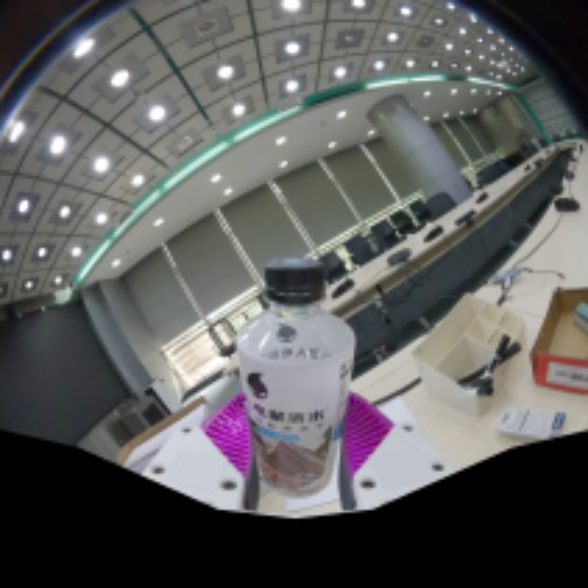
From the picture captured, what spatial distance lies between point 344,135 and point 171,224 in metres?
4.01

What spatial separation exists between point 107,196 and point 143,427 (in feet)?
10.97

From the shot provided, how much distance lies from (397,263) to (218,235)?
4186 millimetres

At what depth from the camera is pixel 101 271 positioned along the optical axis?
137.54 inches

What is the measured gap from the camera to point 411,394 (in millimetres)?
472

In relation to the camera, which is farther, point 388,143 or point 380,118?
point 388,143

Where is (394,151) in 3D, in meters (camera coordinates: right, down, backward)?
(1.940, -2.777, -3.849)

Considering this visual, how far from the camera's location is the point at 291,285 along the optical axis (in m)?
0.09

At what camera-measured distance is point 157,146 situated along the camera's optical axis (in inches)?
76.68

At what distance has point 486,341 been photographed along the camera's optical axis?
380 mm

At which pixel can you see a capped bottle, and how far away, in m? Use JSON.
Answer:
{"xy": [288, 377], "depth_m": 0.086}

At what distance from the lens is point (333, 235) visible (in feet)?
17.35

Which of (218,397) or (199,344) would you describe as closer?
(218,397)

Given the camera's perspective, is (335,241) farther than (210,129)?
Yes

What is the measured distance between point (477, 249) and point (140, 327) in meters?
5.67

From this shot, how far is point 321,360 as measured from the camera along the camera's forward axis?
0.09 meters

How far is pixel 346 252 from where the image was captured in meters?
5.13

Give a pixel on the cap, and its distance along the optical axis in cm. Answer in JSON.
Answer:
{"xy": [291, 277], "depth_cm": 9.1}

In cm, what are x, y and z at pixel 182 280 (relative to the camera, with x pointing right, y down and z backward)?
(-239.0, -30.4, -483.9)
